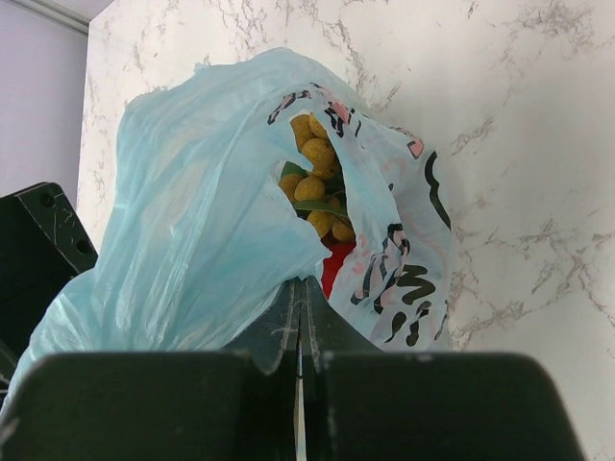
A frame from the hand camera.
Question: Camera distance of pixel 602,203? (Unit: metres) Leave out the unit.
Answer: 0.246

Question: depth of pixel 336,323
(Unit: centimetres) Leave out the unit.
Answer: 9.5

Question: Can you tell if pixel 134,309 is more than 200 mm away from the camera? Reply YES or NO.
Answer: NO

